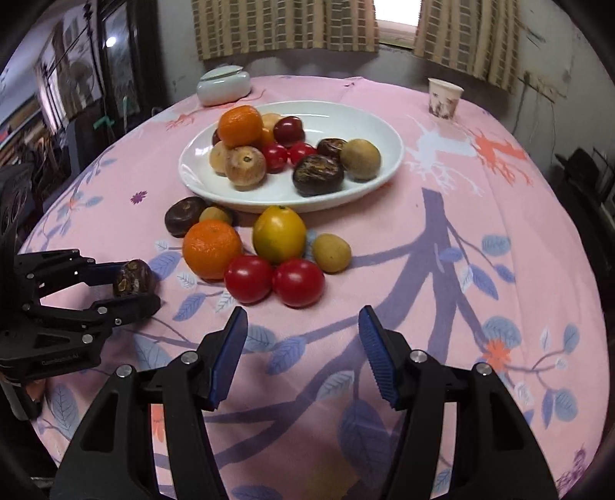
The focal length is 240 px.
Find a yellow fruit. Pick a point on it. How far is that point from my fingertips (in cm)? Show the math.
Where the fingertips would meet: pixel (306, 316), depth ≈ 12.9 cm
Yellow fruit: pixel (278, 235), depth ≈ 15.0 cm
Ahead = object depth − fingertip depth = 15.0 − 12.9 = 2.1 cm
Right of the fingertips ≈ -1.7 cm
Down from the fingertips ≈ -4.7 cm
Straight-line distance = √(ahead² + right² + down²) = √(2.1² + (-1.7)² + (-4.7)²) = 5.4 cm
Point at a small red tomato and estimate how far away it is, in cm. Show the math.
Location: (248, 275)
Edges: (245, 303), (250, 255)
Span in the image = √((250 − 245)² + (303 − 255)²) = 48 px
Real span ≈ 3.1 cm
Distance from the camera = focal length × real span ÷ span in the image = 240 × 3.1 ÷ 48 = 15.5 cm
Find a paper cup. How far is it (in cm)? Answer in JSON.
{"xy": [445, 94], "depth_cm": 31.2}
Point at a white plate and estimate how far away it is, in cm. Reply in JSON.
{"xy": [323, 120], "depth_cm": 30.7}
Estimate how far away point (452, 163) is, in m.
0.257
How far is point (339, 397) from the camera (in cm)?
11.5
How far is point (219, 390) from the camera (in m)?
0.068
